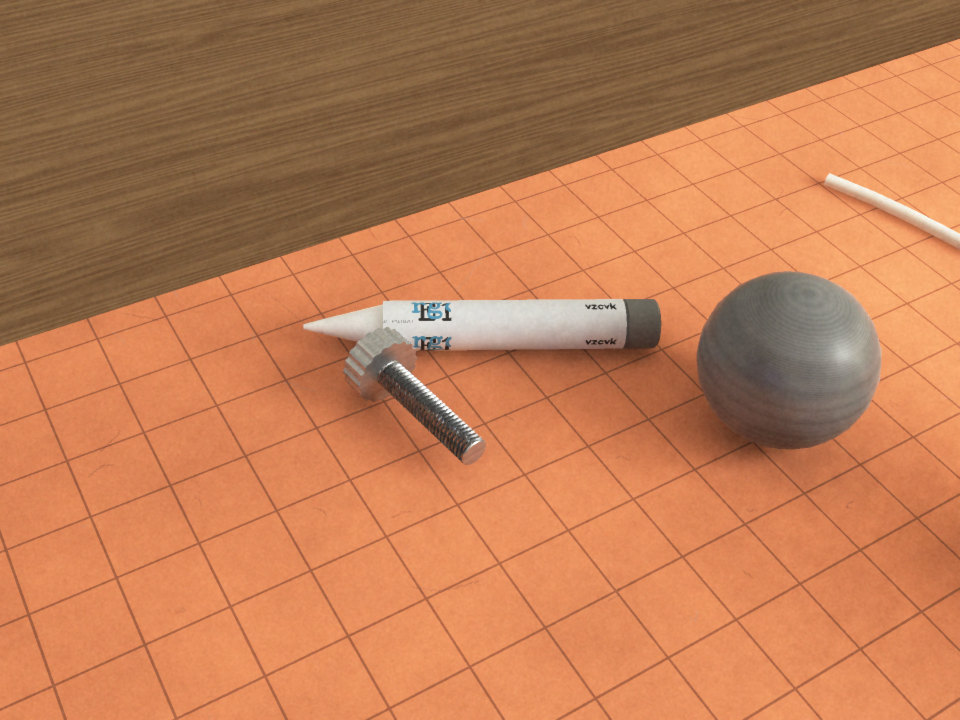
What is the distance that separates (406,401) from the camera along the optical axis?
0.346 metres

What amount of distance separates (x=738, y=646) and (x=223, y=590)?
5.77 inches

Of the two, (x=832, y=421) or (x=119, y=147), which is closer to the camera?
(x=832, y=421)

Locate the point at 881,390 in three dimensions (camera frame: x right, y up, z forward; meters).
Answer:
(0.140, -0.011, 0.378)

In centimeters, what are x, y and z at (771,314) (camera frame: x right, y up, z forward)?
(8.7, 1.4, 32.3)

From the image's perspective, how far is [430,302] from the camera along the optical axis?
1.228 feet

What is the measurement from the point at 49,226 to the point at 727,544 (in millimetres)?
1273

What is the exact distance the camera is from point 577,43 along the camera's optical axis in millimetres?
1811

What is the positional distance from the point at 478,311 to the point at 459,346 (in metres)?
0.014

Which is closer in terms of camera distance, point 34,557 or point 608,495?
point 34,557

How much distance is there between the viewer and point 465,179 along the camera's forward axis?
152.4 centimetres

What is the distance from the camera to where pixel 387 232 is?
0.428m

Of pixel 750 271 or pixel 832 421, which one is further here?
pixel 750 271

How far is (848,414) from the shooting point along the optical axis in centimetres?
32.7

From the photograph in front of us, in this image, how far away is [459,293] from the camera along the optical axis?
0.404 meters

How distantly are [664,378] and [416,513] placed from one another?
0.104 metres

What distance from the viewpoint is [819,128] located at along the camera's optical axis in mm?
496

